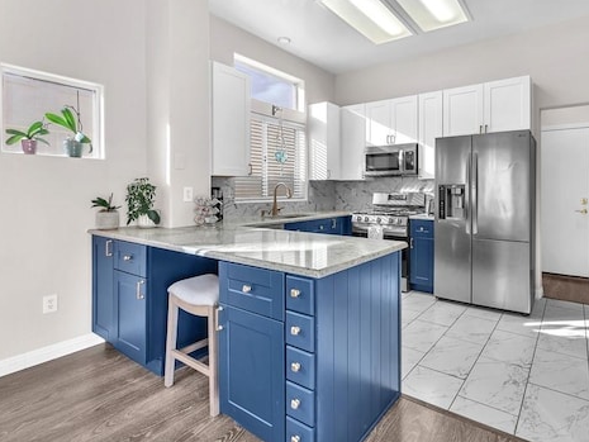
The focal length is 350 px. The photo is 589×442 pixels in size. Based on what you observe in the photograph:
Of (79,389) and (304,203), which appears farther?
(304,203)

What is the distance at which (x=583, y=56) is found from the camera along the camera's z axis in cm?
322

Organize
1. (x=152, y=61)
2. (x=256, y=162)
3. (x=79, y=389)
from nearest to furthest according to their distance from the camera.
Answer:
(x=79, y=389) < (x=152, y=61) < (x=256, y=162)

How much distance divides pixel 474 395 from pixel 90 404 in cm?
217

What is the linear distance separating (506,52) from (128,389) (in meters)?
4.74

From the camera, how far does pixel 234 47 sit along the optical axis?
3882 mm

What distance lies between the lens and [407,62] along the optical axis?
4.53 metres

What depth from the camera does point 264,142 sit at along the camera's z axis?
4295 millimetres

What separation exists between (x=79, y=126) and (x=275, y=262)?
232cm

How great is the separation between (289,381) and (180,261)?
50.0 inches

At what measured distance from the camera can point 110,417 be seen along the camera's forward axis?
2022 mm

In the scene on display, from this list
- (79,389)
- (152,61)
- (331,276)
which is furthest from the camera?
(152,61)

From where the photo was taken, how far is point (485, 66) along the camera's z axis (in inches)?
152

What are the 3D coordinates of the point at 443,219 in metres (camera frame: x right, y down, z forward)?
(1.61, -0.02, 3.60)

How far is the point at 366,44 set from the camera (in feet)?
13.5

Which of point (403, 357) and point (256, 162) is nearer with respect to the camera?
point (403, 357)

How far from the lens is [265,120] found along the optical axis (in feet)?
14.0

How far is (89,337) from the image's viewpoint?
2.94 m

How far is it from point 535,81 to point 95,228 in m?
4.50

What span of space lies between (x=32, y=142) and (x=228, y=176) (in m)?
1.62

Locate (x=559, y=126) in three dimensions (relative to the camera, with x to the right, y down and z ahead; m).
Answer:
(3.64, -1.31, 4.36)

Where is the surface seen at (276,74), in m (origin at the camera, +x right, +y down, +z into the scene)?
(-0.20, -1.87, 4.42)

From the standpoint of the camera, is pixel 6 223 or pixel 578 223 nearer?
pixel 6 223
